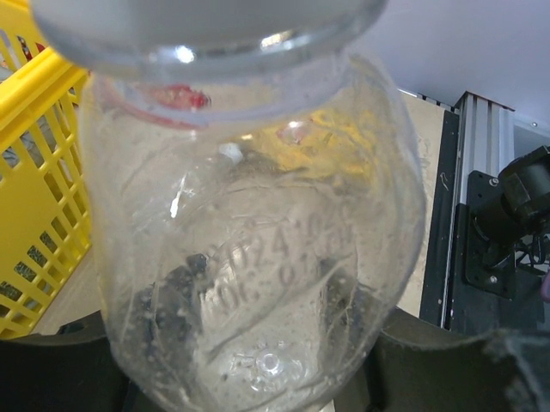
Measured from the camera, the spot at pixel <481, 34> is 21 in away.
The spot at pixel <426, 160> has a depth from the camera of 22 in.
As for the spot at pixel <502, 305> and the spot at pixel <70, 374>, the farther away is the spot at pixel <502, 305>.
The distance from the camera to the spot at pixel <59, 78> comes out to 8 in.
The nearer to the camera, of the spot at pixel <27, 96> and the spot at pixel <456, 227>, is the spot at pixel <27, 96>.
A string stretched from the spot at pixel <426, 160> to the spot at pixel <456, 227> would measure 5 in.
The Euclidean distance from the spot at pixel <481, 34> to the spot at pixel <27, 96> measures 25 in.
